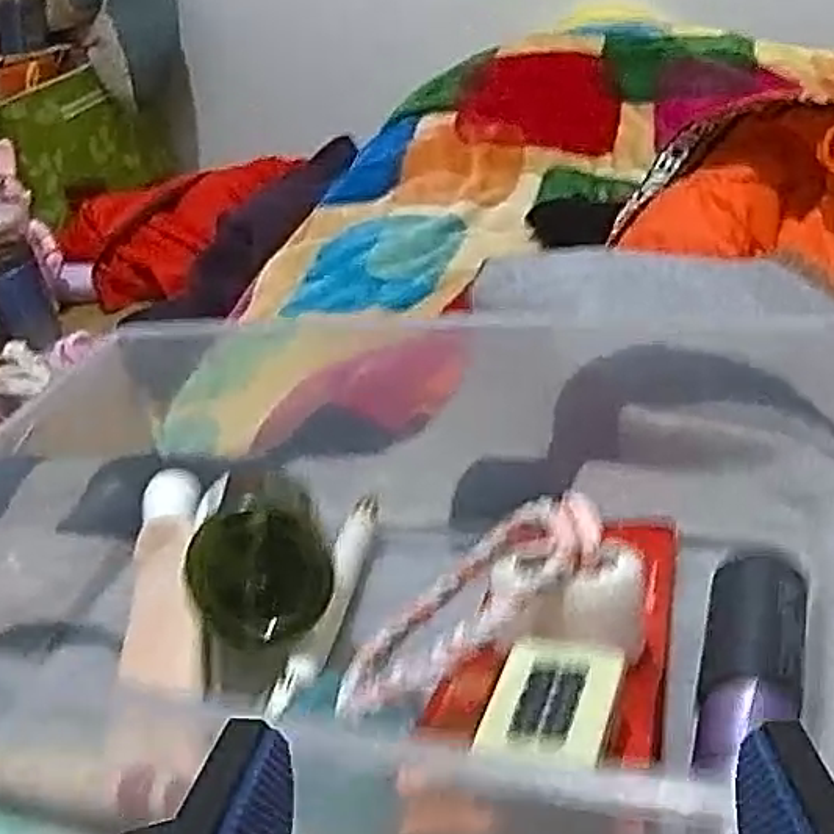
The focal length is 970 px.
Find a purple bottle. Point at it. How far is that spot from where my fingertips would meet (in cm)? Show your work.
Where the fingertips would meet: pixel (512, 772), depth ~ 12.9 cm
Purple bottle: pixel (754, 600), depth ~ 23.3 cm
Ahead = object depth - fingertip depth = 23.3 - 12.9 = 10.4 cm
Right of the fingertips ~ 6.1 cm
Down from the fingertips ~ -1.3 cm
Straight-line distance = sqrt(ahead**2 + right**2 + down**2) = sqrt(10.4**2 + 6.1**2 + (-1.3)**2) = 12.1 cm
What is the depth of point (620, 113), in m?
0.833
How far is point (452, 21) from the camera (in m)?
1.659
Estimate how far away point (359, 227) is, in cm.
78.1
